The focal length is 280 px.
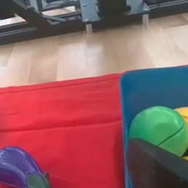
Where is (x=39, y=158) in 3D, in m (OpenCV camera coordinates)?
(-0.058, 0.067, 0.287)

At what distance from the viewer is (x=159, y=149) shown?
0.313 ft

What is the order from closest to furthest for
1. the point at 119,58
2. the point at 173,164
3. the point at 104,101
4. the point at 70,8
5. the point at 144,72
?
the point at 173,164, the point at 144,72, the point at 104,101, the point at 119,58, the point at 70,8

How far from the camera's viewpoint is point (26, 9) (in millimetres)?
546

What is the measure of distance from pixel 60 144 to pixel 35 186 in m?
0.079

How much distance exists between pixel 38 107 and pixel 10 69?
142mm

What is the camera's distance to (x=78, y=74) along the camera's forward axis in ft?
1.406

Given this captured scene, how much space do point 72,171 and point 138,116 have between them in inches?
3.17

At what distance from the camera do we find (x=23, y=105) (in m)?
0.371

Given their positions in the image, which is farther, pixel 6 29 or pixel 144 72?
pixel 6 29

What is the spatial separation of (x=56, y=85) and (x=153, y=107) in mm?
182

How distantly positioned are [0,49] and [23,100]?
221 mm

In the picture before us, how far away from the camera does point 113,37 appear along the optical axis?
0.528m

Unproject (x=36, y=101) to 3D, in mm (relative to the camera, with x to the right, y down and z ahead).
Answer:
(-79, 11, 376)

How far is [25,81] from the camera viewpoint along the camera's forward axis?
0.430m

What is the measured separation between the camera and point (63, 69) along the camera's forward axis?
0.448 metres

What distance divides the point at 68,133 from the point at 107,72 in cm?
14.0

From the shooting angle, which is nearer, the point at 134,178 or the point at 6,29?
the point at 134,178

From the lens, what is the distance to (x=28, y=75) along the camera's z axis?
1.462ft

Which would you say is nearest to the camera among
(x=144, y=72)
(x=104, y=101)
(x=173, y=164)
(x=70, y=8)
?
(x=173, y=164)

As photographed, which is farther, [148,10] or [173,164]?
[148,10]

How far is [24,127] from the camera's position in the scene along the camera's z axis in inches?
13.06

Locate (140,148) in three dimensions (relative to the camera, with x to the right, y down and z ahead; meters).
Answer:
(0.015, 0.019, 0.099)
